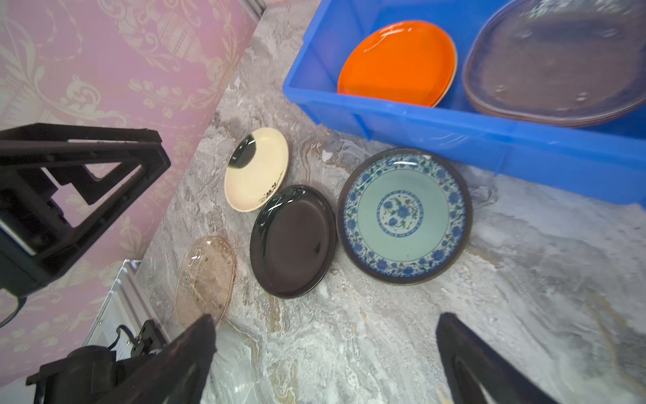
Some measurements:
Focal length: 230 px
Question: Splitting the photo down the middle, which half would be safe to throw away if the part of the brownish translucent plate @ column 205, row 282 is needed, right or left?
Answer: right

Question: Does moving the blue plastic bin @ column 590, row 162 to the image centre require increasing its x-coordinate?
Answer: no

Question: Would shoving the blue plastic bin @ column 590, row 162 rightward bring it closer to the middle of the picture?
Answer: no

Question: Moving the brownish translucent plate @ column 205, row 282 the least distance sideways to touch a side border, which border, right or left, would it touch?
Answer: left

